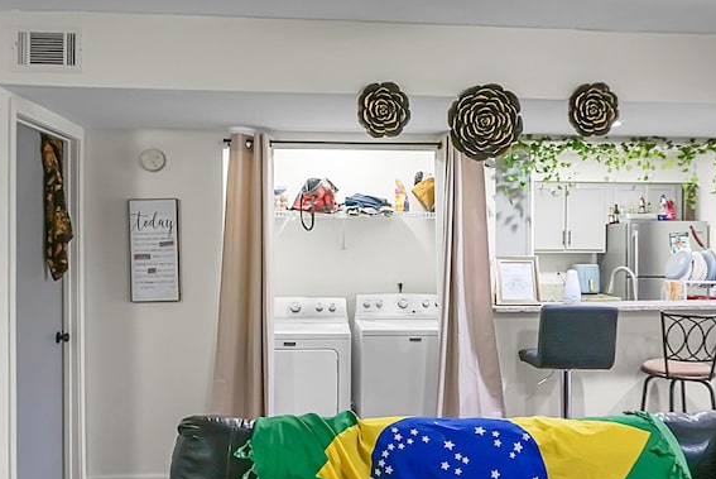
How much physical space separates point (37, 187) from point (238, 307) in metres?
1.21

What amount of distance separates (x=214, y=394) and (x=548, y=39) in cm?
256

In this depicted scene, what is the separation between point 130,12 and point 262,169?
1137 millimetres

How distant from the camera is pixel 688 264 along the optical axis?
4463 millimetres

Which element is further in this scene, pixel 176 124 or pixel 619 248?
pixel 619 248

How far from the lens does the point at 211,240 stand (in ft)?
12.8

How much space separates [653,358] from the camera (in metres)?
4.07

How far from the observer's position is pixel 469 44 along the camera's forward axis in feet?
10.1

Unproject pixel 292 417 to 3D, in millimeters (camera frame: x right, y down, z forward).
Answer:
(-197, 535, 1977)

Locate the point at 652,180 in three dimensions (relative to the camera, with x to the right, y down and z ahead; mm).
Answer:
(2925, -590, 6537)

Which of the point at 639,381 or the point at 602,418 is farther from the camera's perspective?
the point at 639,381

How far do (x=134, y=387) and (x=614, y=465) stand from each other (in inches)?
113

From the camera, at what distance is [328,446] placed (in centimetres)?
185

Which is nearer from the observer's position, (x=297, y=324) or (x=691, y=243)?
(x=297, y=324)

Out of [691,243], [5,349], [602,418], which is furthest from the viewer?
[691,243]

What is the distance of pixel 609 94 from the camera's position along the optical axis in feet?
10.1

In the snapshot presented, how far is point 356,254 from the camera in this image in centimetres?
513

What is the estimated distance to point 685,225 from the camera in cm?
621

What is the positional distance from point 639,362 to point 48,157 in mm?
3632

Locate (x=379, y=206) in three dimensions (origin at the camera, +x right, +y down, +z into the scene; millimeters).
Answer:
(160, -244, 4905)

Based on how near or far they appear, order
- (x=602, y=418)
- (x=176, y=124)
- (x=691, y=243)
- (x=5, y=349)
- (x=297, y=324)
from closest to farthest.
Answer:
1. (x=602, y=418)
2. (x=5, y=349)
3. (x=176, y=124)
4. (x=297, y=324)
5. (x=691, y=243)

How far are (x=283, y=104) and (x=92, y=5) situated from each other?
921 millimetres

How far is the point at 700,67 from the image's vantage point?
10.4ft
